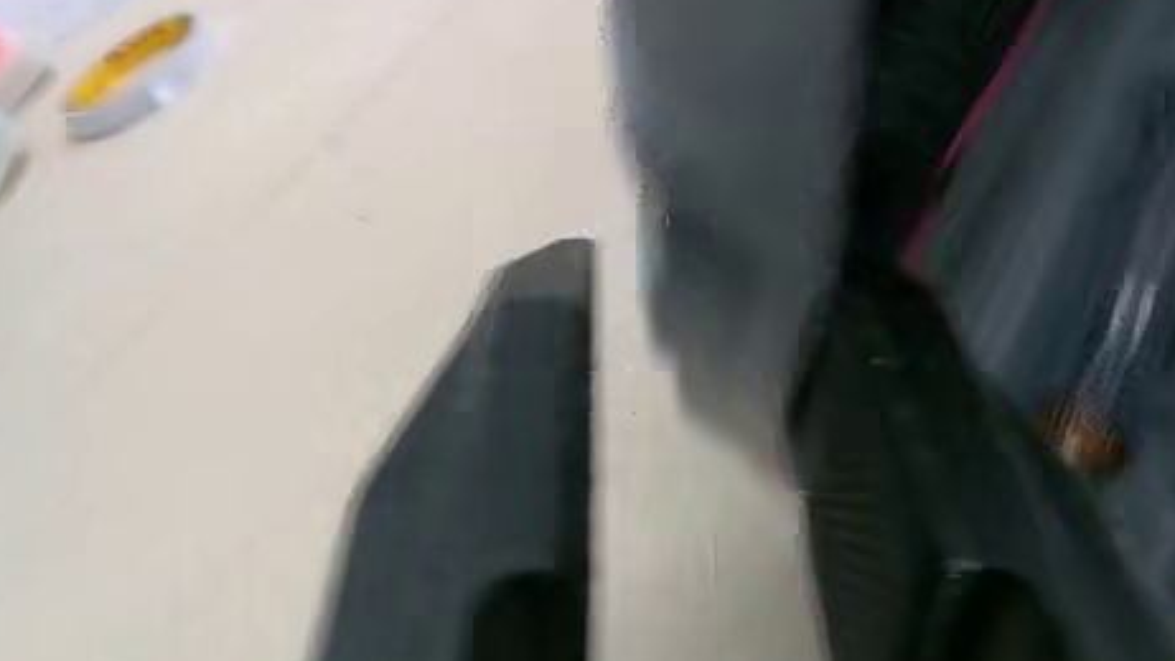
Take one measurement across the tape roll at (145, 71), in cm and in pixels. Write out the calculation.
Actual size ~ 7.8 cm
Edges: (67, 121), (200, 36)
Size in pixels = sqrt((200 - 67)**2 + (121 - 36)**2) = 158 px
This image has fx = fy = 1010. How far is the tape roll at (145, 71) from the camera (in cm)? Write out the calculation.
Distance from the camera = focal length * actual size / size in pixels = 1010 * 7.8 / 158 = 49.9 cm
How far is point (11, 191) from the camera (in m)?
0.489
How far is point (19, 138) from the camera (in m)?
0.534
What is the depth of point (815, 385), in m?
0.076
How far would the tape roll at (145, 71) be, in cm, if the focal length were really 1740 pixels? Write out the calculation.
Distance from the camera = focal length * actual size / size in pixels = 1740 * 7.8 / 158 = 85.9 cm
